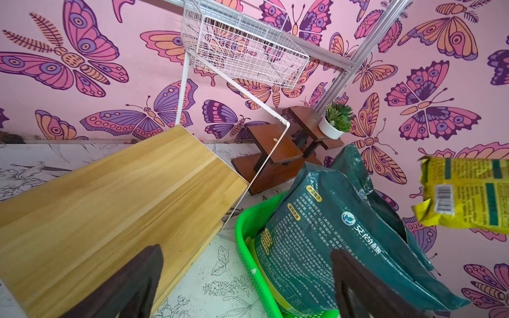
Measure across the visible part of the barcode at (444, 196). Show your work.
Actual size: about 3.7 cm
Endpoints: (444, 184), (444, 213)
Size in the image = 213 - 184 = 29 px
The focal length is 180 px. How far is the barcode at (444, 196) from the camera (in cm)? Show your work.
Depth = focal length * actual size / size in the image = 180 * 3.7 / 29 = 23.0 cm
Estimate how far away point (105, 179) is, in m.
0.259
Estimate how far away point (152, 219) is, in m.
0.250
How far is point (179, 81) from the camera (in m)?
0.512
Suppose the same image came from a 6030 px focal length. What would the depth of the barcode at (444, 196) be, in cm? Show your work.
Depth = focal length * actual size / size in the image = 6030 * 3.7 / 29 = 769.3 cm
